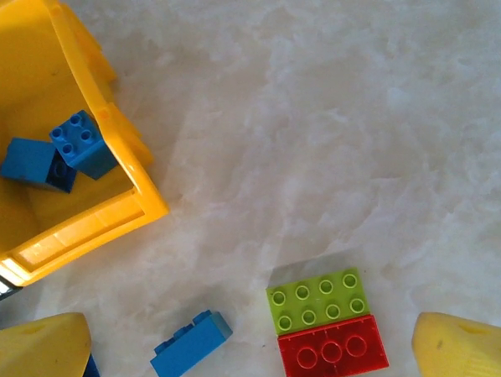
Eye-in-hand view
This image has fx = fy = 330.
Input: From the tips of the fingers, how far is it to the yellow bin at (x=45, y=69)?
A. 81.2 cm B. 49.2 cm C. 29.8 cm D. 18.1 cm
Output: C
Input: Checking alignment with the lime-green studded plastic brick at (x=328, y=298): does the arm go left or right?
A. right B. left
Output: A
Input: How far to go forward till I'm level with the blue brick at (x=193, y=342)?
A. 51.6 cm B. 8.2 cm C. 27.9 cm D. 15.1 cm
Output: B
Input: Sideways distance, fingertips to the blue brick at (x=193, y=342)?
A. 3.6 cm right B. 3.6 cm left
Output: B
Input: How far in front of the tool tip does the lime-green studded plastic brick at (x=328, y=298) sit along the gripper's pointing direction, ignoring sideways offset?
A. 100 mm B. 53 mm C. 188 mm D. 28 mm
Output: A
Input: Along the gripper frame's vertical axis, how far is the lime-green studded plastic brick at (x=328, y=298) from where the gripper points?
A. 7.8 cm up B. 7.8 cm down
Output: B
